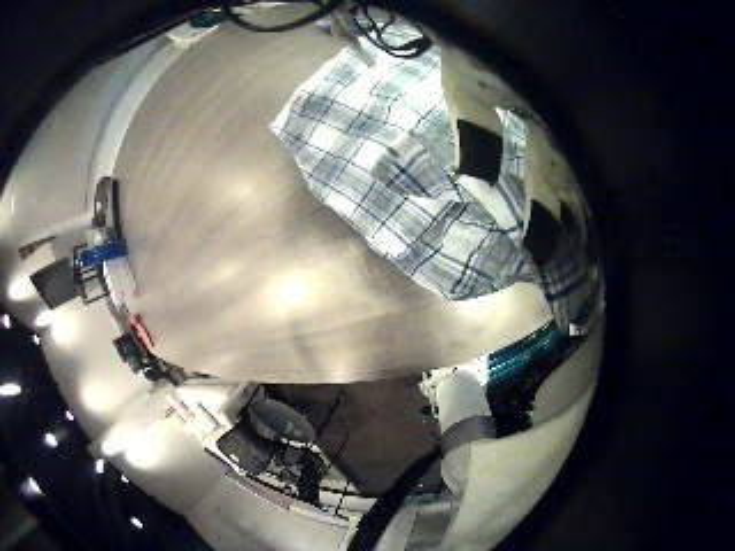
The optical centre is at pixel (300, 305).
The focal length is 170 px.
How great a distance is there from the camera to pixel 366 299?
0.198m

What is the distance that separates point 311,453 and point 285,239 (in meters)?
1.616

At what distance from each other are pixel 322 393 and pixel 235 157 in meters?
1.583

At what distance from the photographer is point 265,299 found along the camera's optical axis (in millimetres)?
265

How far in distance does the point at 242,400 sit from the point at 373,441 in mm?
1400

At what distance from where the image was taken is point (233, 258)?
26.3 centimetres

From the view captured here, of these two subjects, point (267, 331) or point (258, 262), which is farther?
point (267, 331)

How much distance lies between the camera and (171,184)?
0.269 metres

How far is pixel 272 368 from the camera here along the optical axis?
0.325 m

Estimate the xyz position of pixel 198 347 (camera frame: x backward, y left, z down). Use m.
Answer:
(-0.444, 0.289, 0.122)

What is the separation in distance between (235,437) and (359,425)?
3.682ft

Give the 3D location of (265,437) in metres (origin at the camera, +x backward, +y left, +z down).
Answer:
(-1.166, 0.274, 1.072)

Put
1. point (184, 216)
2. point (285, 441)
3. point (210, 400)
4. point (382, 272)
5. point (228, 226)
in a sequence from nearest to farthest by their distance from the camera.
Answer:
point (382, 272)
point (228, 226)
point (184, 216)
point (285, 441)
point (210, 400)

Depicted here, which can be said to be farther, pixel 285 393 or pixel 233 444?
pixel 285 393

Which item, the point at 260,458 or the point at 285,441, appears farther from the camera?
the point at 285,441

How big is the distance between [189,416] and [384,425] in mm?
2854

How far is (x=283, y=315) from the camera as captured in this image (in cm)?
26.1

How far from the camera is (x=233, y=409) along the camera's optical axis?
3.873 feet

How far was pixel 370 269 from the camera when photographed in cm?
18.3

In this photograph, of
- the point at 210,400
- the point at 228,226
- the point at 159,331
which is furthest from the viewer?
the point at 210,400

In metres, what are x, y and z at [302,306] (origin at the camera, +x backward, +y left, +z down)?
(-0.241, -0.004, 0.001)

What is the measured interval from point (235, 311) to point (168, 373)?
4640 millimetres

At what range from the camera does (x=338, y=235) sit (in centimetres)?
18.4
